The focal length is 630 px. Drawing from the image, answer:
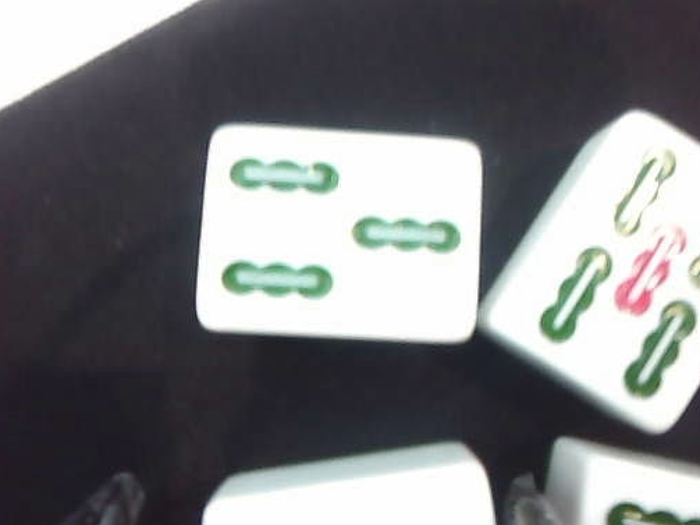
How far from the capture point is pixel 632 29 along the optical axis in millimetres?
127

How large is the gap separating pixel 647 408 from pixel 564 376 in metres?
0.01

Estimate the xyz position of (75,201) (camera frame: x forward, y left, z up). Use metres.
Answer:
(0.123, 0.052, 0.012)

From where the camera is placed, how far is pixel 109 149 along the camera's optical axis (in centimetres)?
12.5

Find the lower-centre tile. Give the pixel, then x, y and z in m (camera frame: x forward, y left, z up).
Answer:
[351,520], at (0.096, 0.000, -0.039)

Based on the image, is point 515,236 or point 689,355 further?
point 515,236

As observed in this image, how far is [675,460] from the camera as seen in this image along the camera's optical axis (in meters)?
0.12

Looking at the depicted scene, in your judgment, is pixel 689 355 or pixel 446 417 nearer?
pixel 689 355

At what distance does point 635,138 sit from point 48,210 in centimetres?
10.7

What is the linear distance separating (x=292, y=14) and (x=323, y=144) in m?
0.04

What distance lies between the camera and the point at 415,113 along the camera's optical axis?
0.12 meters

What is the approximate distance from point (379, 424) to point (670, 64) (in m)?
0.09

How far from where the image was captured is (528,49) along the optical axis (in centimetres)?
12.7

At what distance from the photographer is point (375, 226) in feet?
0.33

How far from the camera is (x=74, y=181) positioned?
0.406ft

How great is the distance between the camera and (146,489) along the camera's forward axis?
118 mm

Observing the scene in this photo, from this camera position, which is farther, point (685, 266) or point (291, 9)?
point (291, 9)

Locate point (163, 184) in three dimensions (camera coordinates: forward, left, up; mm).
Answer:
(124, 36, 15)
